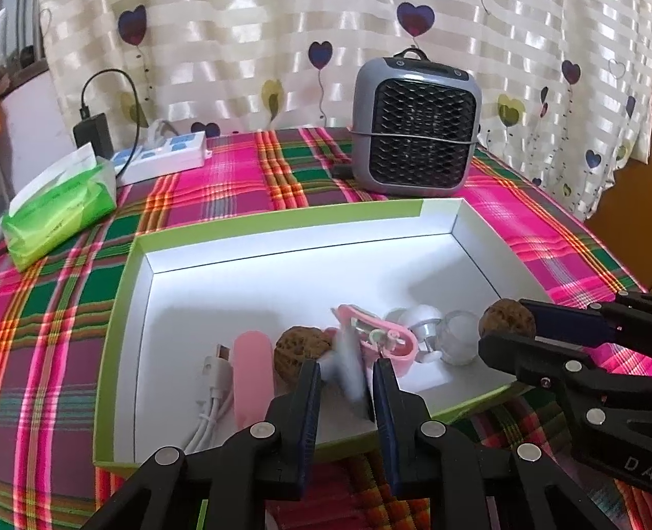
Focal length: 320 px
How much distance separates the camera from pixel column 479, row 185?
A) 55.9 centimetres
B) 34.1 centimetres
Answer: B
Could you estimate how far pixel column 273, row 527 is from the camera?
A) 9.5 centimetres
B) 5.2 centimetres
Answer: A
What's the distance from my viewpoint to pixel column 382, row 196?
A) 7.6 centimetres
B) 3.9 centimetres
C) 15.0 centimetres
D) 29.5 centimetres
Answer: D
